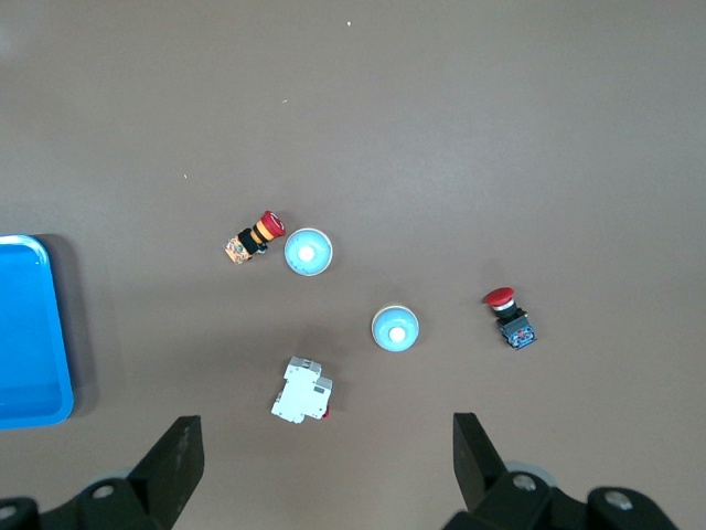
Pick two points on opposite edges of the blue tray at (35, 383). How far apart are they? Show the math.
Physical span ≈ 25.3 cm
Edges: (36, 241), (36, 425)
Span in the image = 425 − 241 = 184 px
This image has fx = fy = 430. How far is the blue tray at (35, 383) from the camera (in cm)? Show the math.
Distance from the camera = focal length × physical span ÷ span in the image = 430 × 25.3 ÷ 184 = 59.1 cm
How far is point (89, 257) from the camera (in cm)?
58.5
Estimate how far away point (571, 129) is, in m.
0.554
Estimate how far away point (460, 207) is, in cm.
56.9
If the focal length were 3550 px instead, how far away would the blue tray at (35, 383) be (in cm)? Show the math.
Distance from the camera = focal length × physical span ÷ span in the image = 3550 × 25.3 ÷ 184 = 488.1 cm
